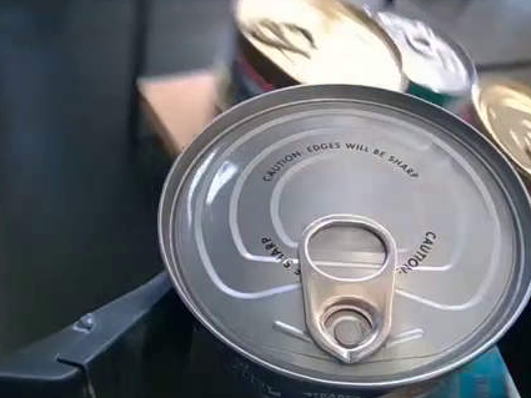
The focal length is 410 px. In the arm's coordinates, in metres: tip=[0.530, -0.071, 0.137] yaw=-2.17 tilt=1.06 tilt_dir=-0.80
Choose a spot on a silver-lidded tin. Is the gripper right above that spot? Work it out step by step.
Silver-lidded tin: at (349, 231)
Spot straight below the gripper: (348, 285)
Gap right in the image: about -0.010 m
Gap up in the image: about -0.001 m
Image right, in the arm's axes = (cos(yaw), sin(yaw)) = (cos(-2.17), sin(-2.17)) = (-0.564, -0.826)
Image up, in the arm's axes = (-sin(yaw), cos(yaw)) = (0.826, -0.564)
Move = gap right * image right + gap up * image up = -0.010 * (-0.564, -0.826) + (-0.001) * (0.826, -0.564) = (0.005, 0.009) m
Target = tip + move = (0.530, -0.071) + (0.005, 0.009) = (0.535, -0.062) m
Length of the move = sqrt(0.005^2 + 0.009^2) = 0.010 m
Lined up (within 0.02 m)? 0.010 < 0.02, so yes
